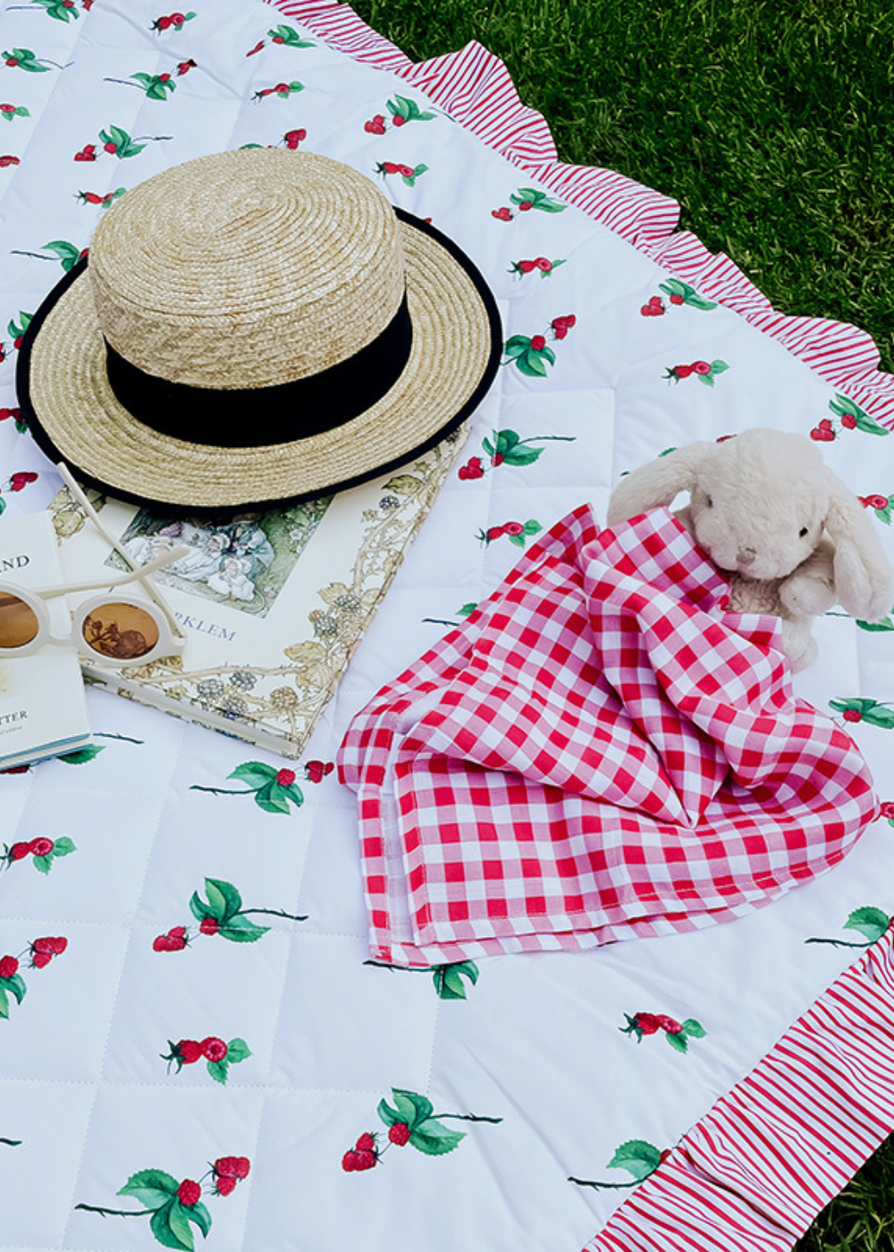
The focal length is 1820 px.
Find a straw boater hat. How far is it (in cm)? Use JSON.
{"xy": [255, 337], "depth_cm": 113.7}
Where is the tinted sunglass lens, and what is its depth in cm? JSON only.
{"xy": [121, 631], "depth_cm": 114.9}
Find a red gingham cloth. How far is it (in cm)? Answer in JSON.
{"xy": [594, 761], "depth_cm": 108.0}
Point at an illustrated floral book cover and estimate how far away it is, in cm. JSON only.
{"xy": [261, 596], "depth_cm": 118.6}
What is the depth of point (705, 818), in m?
1.092
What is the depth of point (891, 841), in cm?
109.7
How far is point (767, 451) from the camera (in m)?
1.070
